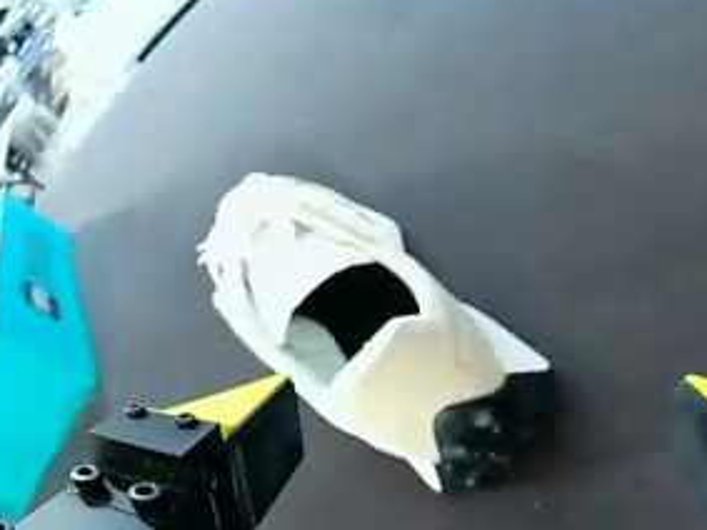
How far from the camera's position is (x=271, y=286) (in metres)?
0.280

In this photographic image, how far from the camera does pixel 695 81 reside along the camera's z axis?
286 mm

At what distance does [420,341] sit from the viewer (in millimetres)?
201

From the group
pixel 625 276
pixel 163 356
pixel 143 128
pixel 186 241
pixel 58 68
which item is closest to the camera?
pixel 625 276

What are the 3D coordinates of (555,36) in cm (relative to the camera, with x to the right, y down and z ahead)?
(16.0, -18.7, 37.9)

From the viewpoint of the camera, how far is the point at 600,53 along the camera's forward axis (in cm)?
34.5

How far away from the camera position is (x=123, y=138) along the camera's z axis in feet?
2.685

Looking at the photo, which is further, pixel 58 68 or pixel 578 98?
pixel 58 68

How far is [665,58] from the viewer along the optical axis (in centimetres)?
30.8

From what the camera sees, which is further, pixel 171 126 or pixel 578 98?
pixel 171 126

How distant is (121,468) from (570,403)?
236 mm

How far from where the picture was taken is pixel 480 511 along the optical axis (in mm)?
259

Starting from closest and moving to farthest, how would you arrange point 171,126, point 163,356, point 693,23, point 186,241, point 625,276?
point 625,276 → point 693,23 → point 163,356 → point 186,241 → point 171,126

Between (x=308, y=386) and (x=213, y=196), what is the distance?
0.349 metres

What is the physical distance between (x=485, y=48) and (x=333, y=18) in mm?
256

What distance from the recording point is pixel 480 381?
0.219 metres

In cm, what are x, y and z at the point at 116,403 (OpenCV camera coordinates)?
(-24.9, 14.5, 49.3)

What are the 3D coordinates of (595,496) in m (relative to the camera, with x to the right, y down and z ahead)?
(0.112, 0.121, 0.227)

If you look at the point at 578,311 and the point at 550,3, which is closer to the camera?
the point at 578,311

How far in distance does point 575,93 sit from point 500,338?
19.3 centimetres

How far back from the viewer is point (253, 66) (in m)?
0.655

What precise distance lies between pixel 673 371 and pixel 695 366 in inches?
0.48

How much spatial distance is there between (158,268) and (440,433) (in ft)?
1.391
